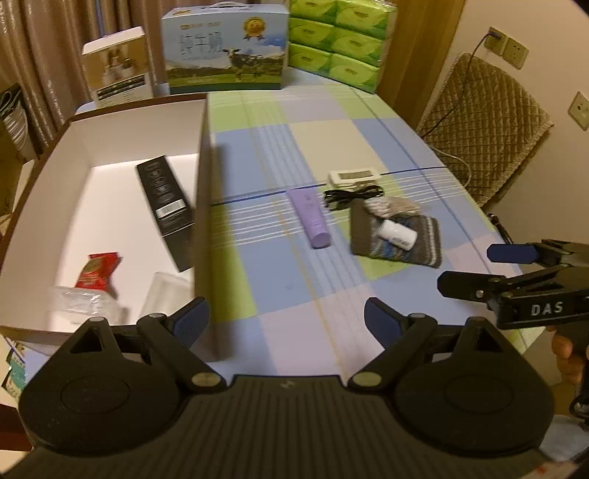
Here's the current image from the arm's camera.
A point one quarter of the way from the lilac cylindrical tube toward the red foil packet at pixel (98, 271) lies on which side of the lilac cylindrical tube, right or left?
Answer:
Left.
Suppose the picture is spun 180°: on which side of the lilac cylindrical tube does the red foil packet at pixel (98, 271) land, right or left?
Answer:
Right.
